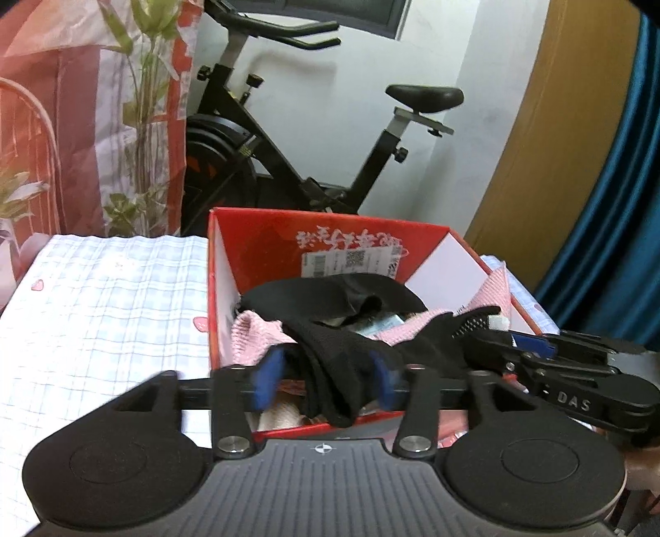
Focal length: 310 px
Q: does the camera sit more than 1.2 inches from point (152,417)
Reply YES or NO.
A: YES.
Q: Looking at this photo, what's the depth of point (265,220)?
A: Around 308 millimeters.
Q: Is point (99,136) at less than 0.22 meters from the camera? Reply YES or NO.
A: NO.
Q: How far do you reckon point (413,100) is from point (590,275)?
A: Around 748 millimeters.
